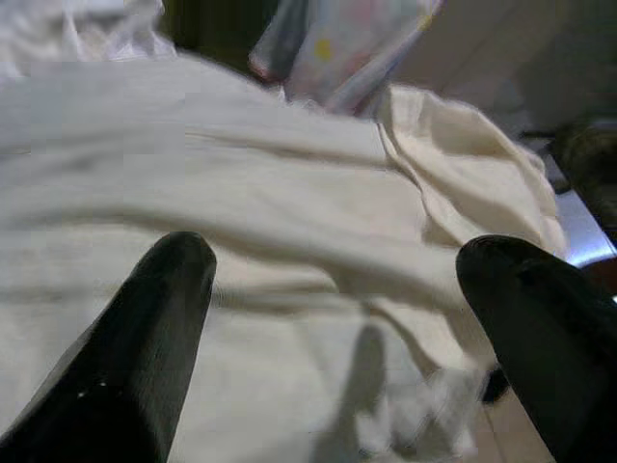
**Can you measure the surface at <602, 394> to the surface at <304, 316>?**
The direct distance between the surface at <602, 394> and the surface at <304, 316> works out to 9.0 centimeters.

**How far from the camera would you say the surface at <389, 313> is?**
Measured from the camera, the surface at <389, 313> is 14.4 centimeters away.

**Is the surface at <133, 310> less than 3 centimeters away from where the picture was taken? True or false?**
false

